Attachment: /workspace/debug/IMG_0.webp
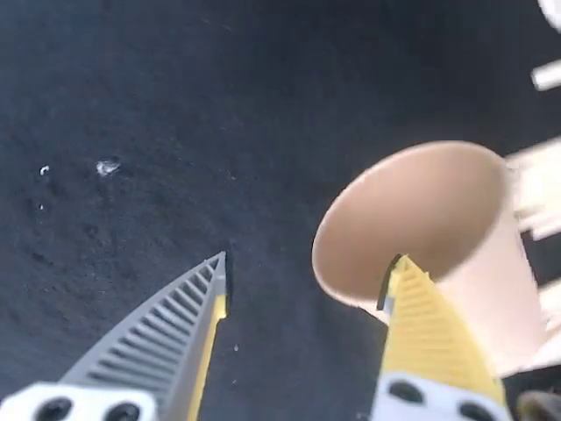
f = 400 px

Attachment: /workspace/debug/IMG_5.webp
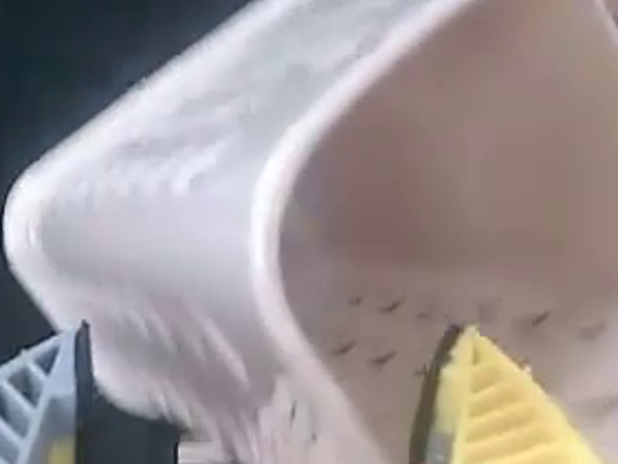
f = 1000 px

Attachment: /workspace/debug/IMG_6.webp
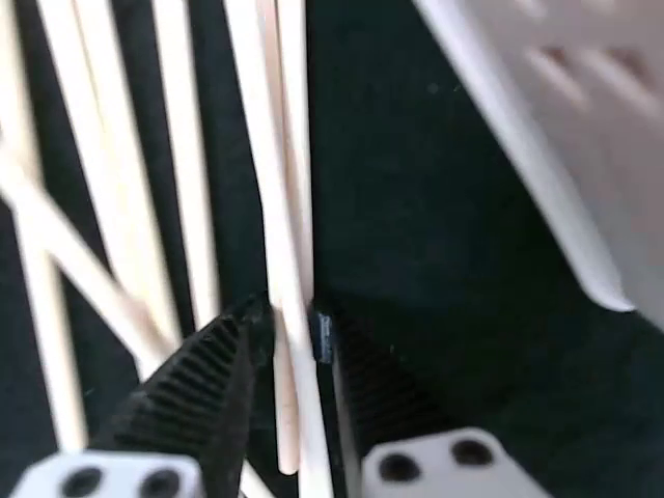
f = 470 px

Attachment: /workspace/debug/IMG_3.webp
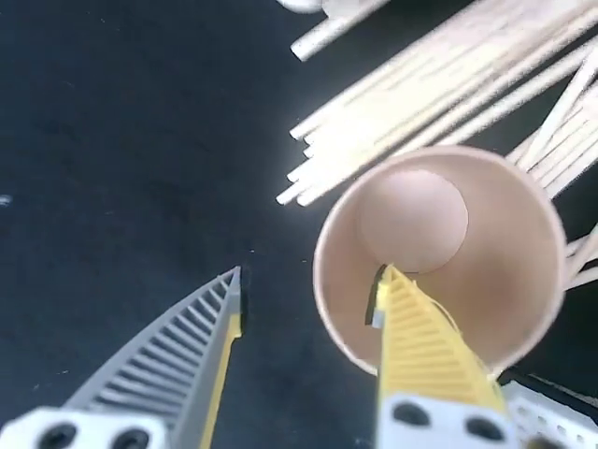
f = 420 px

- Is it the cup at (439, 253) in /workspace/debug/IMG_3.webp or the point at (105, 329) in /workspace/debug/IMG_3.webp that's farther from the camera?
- The point at (105, 329) in /workspace/debug/IMG_3.webp.
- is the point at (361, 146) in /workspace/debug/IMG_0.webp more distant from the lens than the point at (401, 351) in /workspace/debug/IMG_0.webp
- Yep.
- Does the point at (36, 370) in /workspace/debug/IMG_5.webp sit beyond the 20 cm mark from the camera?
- Nope.
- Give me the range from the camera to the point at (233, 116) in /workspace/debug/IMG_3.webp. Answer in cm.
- Roughly 22.7 cm.
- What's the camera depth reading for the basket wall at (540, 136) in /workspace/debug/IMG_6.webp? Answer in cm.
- Roughly 10.8 cm.
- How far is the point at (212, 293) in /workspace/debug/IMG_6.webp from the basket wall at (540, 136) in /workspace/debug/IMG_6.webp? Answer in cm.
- Roughly 8.7 cm.
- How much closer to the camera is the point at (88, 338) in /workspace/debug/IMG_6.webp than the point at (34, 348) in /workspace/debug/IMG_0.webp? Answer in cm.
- 10.5 cm.
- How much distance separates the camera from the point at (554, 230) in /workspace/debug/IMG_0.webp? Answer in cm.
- Roughly 18.7 cm.
